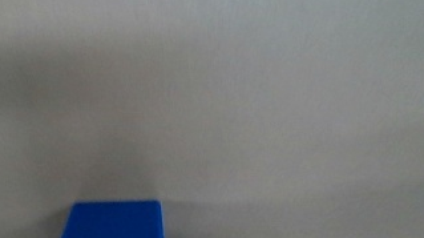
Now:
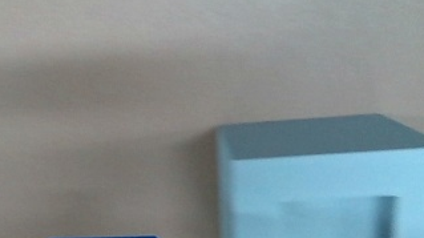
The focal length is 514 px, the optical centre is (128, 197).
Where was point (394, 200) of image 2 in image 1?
out of view
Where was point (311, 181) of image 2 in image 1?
out of view
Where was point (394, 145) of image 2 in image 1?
out of view
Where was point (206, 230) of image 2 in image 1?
out of view
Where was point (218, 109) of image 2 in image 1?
out of view
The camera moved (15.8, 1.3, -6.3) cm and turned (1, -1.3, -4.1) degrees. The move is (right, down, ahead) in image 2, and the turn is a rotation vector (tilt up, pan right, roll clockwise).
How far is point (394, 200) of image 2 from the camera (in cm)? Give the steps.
Same point in image 1: out of view, so can't triangulate
Depth ~ 22.7 cm
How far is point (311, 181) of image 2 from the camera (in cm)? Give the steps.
Same point in image 1: out of view, so can't triangulate
Depth ~ 22.6 cm
